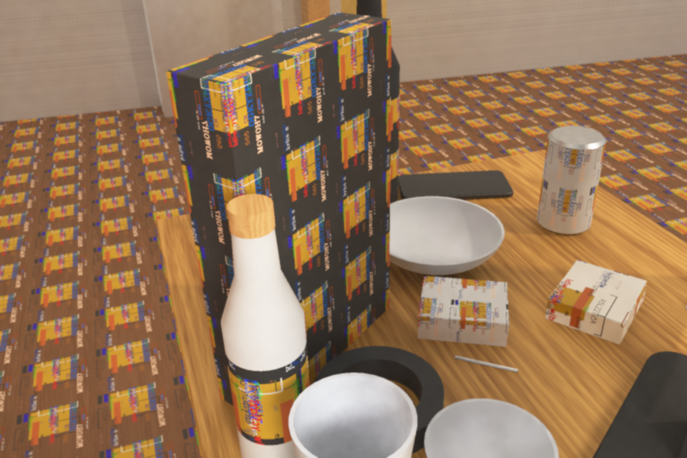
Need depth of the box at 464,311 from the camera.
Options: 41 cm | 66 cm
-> 66 cm
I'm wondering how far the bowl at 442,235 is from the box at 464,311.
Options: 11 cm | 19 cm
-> 19 cm
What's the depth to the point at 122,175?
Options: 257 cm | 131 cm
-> 257 cm
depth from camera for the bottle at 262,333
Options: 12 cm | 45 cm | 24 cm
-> 45 cm
